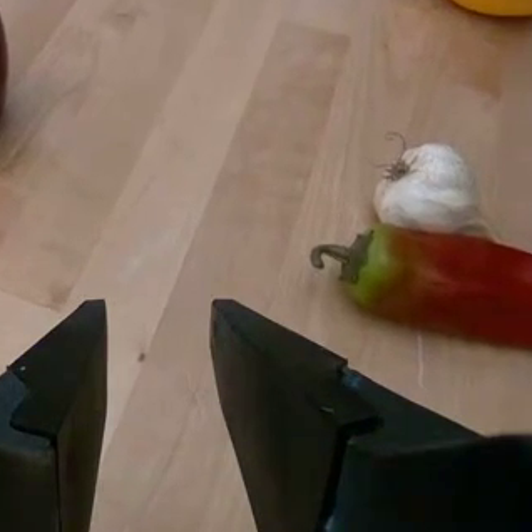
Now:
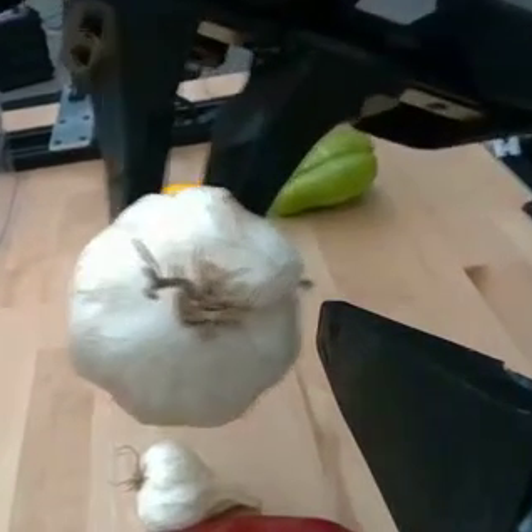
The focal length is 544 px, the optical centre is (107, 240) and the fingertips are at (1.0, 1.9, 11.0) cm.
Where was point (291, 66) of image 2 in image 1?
out of view
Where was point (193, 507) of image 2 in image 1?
[453, 216]
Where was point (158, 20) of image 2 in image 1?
out of view
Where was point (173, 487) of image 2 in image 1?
[444, 188]
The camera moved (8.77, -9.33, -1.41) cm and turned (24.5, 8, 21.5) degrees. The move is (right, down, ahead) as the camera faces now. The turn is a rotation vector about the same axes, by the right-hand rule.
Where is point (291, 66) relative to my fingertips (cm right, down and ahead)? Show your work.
Match in image 1: out of view, so can't triangulate
Depth: about 13.7 cm
Right of the camera = (x - centre x) * depth / focal length = (291 - 107) * 13.7 / 544 = 4.6 cm
Down from the camera = (y - centre y) * depth / focal length = (66 - 240) * 13.7 / 544 = -4.4 cm
From the fingertips = (right, down, depth) - fingertips = (4.6, -4.4, 13.7) - (1.0, 1.9, 11.0) = (3.6, -6.3, 2.7) cm
If I closed now, would that point be between the fingertips? no
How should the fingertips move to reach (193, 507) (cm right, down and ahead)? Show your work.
Match in image 1: (453, 216)
Lens distortion: small
Without the rotation = (453, 216) rotated by (-24.5, -8, -21.5) degrees = (374, 336)
Parallax in x = 374 - 193 = 181 px
Pixels from centre = 374 - 107 = 267 px
Depth = (focal length * move right - pixels from centre * move ahead) / parallax = (544 * 8.77 - 267 * (-1.41)) / 181 = (4770.88 - (-376.47)) / 181 = 5147.35 / 181 = 28.4 cm
Right of the camera = (x - centre x) * depth / focal length = (193 - 107) * 28.4 / 544 = 4.5 cm
Down from the camera = (y - centre y) * depth / focal length = (507 - 240) * 28.4 / 544 = 13.9 cm
From the fingertips = (right, down, depth) - fingertips = (4.5, 13.9, 28.4) - (1.0, 1.9, 11.0) = (3.5, 12.0, 17.4) cm
If I closed now, would that point be between the fingertips? no
